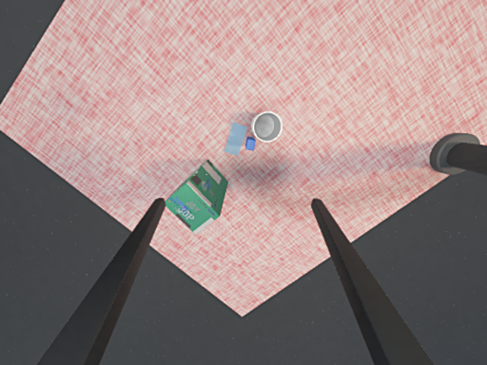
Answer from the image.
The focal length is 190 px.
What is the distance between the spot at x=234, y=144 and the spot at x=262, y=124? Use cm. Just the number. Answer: 7
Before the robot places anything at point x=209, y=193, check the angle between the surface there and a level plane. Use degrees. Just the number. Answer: 90
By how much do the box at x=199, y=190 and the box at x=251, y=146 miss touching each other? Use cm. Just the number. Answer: 8
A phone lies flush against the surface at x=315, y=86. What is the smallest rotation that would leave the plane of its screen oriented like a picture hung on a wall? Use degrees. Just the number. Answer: 90
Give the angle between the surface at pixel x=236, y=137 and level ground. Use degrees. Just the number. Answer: 0
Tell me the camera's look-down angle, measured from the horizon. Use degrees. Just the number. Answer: 72
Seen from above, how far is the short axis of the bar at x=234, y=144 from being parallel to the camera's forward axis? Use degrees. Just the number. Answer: 71
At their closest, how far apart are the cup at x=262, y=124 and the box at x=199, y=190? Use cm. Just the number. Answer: 11
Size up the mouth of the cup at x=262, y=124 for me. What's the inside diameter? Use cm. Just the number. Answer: 5
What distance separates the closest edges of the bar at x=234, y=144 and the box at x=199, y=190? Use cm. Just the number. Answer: 4
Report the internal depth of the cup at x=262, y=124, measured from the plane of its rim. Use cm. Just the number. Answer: 8
